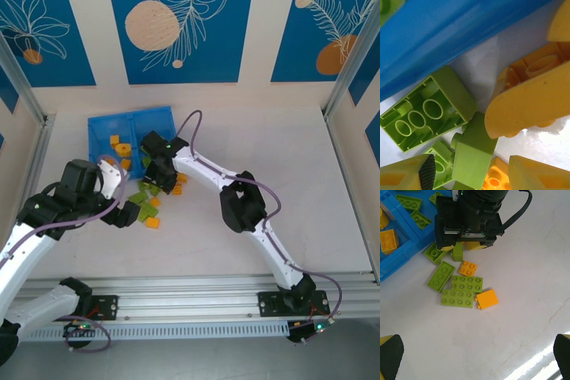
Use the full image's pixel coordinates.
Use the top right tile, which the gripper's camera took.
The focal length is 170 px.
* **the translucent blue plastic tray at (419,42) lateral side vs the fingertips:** left
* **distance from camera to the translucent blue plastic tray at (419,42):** 4.3 cm
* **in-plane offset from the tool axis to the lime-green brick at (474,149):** 0.1 cm to the right, 1.3 cm up
